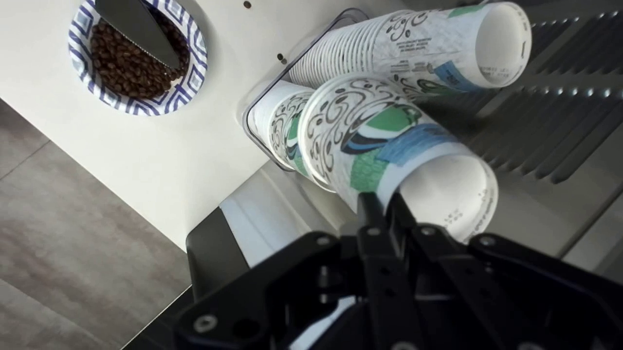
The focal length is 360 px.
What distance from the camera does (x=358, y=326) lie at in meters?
0.09

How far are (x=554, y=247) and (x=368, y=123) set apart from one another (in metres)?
0.13

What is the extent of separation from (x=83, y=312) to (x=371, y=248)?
1596 millimetres

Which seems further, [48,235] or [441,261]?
[48,235]

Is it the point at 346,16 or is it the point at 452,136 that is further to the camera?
the point at 346,16

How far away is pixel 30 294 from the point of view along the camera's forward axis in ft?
4.15

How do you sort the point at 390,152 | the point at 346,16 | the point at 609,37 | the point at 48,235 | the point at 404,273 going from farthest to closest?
the point at 48,235 > the point at 346,16 > the point at 609,37 > the point at 390,152 > the point at 404,273

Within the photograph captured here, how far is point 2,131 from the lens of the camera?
1.11m

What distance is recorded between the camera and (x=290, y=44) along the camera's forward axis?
53.1 cm

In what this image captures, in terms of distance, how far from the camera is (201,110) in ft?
1.65

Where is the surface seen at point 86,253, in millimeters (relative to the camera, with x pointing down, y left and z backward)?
(282, 826, -1301)

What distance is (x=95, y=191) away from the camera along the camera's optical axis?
1.26 metres

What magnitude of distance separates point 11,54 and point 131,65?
12.3cm

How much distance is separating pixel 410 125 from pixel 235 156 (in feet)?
1.32

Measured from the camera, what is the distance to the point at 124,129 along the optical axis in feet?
1.55

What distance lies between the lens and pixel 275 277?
0.10 meters

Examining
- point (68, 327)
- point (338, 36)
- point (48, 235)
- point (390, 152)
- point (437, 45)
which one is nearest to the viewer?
point (390, 152)

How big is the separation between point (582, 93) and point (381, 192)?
222 millimetres

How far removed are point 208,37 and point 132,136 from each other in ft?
0.55

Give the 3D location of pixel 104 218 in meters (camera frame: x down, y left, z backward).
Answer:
(0.152, 0.757, -1.292)

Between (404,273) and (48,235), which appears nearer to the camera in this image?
(404,273)

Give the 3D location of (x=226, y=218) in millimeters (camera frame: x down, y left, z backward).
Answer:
(58, 122, -497)

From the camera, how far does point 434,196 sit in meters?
0.18
